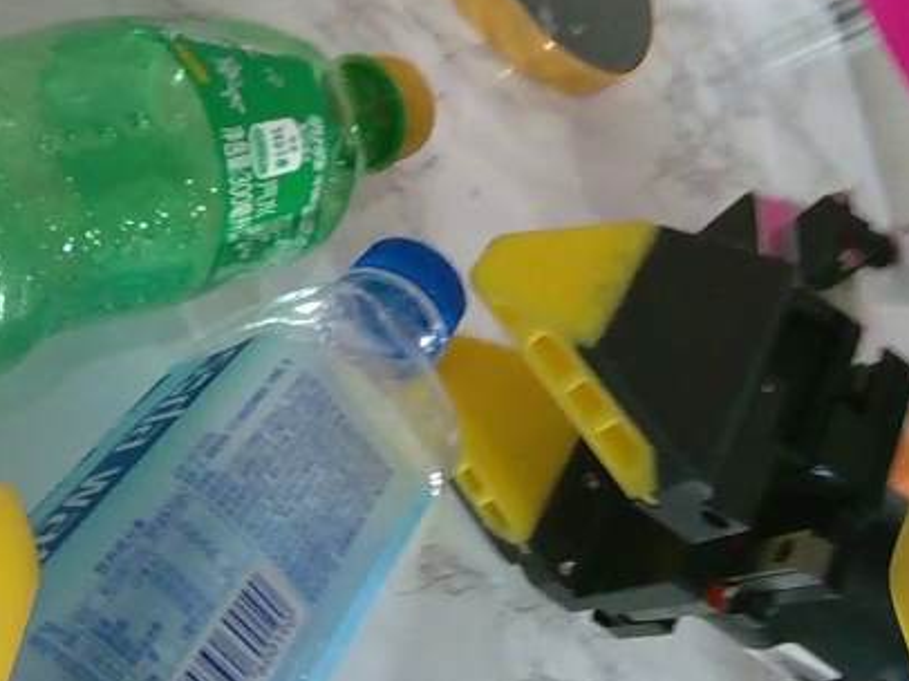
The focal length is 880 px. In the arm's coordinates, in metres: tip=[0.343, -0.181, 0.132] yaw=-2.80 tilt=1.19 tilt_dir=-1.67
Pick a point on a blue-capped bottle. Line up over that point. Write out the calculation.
Blue-capped bottle: at (220, 545)
Where the gripper would land: (161, 583)
Offset right in the image ≈ 0.010 m
Offset up in the image ≈ 0.007 m
Image right, in the arm's axes = (cos(yaw), sin(yaw)) = (cos(-2.80), sin(-2.80)) = (-0.942, -0.335)
Image up, in the arm's axes = (-sin(yaw), cos(yaw)) = (0.335, -0.942)
Move = offset right × image right + offset up × image up = 0.010 × (-0.942, -0.335) + 0.007 × (0.335, -0.942) = (-0.007, -0.010) m
Target = tip + move = (0.343, -0.181) + (-0.007, -0.010) = (0.336, -0.191) m
Distance to move = √((-0.007)² + (-0.010)²) = 0.012 m
Lined up before moving (within 0.02 m)? 0.012 < 0.02, so yes
